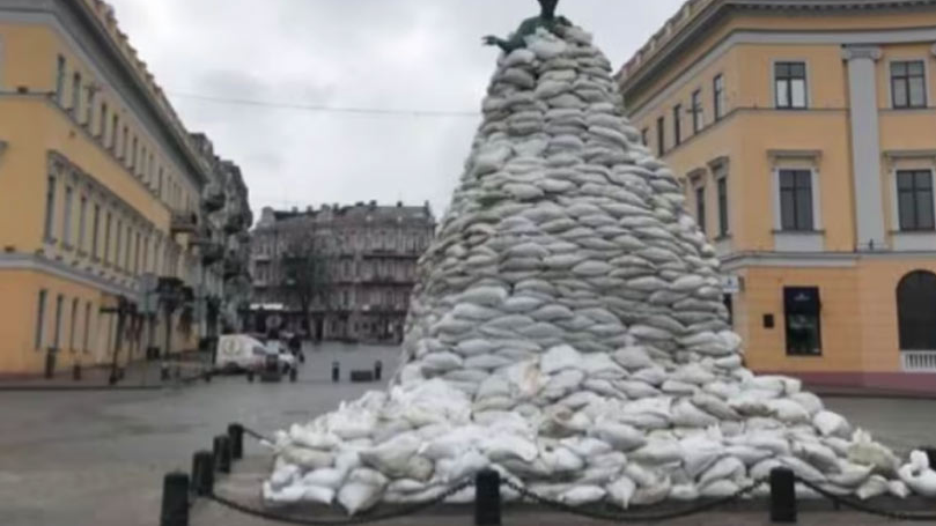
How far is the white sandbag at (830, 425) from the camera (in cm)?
989.1
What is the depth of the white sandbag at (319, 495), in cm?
863.3
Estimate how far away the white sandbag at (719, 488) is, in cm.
889.8
